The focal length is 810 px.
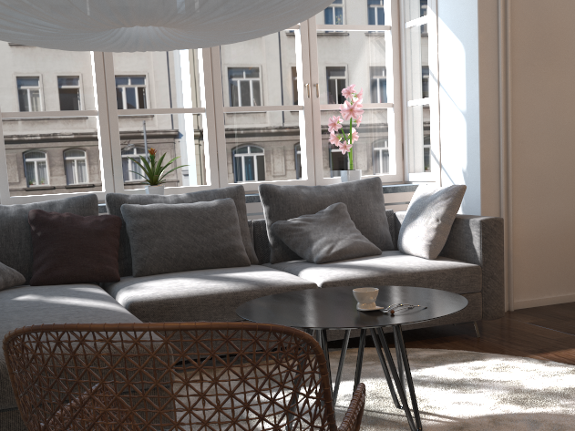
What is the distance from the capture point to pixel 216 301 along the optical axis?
12.5ft

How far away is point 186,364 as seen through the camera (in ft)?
13.4

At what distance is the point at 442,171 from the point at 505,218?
0.58 m

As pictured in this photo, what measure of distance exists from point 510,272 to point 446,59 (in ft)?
4.68

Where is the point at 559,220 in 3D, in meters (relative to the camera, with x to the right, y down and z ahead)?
(1.75, 0.04, 5.21)

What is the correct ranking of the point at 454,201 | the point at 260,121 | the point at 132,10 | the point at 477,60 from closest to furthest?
the point at 132,10, the point at 454,201, the point at 477,60, the point at 260,121

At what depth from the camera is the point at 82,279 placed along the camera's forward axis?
4.16 metres

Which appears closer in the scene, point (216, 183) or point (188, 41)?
point (188, 41)

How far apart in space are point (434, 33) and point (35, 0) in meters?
3.51

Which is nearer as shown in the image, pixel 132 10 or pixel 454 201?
pixel 132 10

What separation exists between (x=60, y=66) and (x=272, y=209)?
5617cm

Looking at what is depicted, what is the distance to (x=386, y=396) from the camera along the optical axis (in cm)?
331

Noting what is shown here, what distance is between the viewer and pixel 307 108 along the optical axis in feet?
18.3

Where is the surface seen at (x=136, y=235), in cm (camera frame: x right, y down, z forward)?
(-82, 11, 438)

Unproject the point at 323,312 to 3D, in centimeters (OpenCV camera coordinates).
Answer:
(13, 34, 281)

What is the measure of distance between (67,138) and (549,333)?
56509 millimetres

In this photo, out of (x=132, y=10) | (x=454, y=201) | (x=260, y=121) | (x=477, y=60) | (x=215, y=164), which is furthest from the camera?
(x=260, y=121)

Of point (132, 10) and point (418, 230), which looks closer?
point (132, 10)

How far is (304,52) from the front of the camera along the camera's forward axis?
555 centimetres

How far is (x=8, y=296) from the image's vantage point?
379 centimetres

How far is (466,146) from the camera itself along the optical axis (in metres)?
5.11

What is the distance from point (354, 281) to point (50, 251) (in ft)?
5.18

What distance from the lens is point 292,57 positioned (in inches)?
2160
